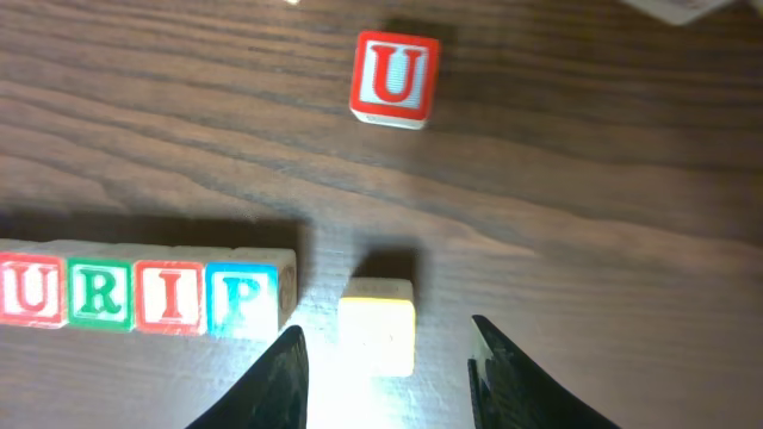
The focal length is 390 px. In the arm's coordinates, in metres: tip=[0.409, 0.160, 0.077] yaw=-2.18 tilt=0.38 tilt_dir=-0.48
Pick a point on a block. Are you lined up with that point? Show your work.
Block: pixel (396, 57)
Spot straight below the gripper: (385, 291)
Error right in the image: about 0.004 m
Error up in the image: about 0.090 m
Image right, in the arm's axes = (cos(yaw), sin(yaw)) = (cos(-2.18), sin(-2.18)) = (-0.572, -0.820)
Image up, in the arm's axes = (-sin(yaw), cos(yaw)) = (0.820, -0.572)
Move = error right * image right + error up * image up = 0.004 * (-0.572, -0.820) + 0.090 * (0.820, -0.572) = (0.072, -0.055) m
Goal = tip + move = (0.409, 0.160) + (0.072, -0.055) = (0.481, 0.105) m
Length of the move = sqrt(0.072^2 + (-0.055)^2) = 0.091 m
Lined up (within 0.02 m)? 0.091 >= 0.02, so no
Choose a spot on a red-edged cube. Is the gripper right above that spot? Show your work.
Red-edged cube: pixel (32, 275)
Spot straight below the gripper: (385, 291)
Error right in the image: about -0.147 m
Error up in the image: about 0.004 m
Image right, in the arm's axes = (cos(yaw), sin(yaw)) = (cos(-2.18), sin(-2.18)) = (-0.572, -0.820)
Image up, in the arm's axes = (-sin(yaw), cos(yaw)) = (0.820, -0.572)
Move = error right * image right + error up * image up = -0.147 * (-0.572, -0.820) + 0.004 * (0.820, -0.572) = (0.087, 0.118) m
Goal = tip + move = (0.409, 0.160) + (0.087, 0.118) = (0.496, 0.278) m
Length of the move = sqrt(0.087^2 + 0.118^2) = 0.147 m
Lined up (within 0.02 m)? 0.147 >= 0.02, so no
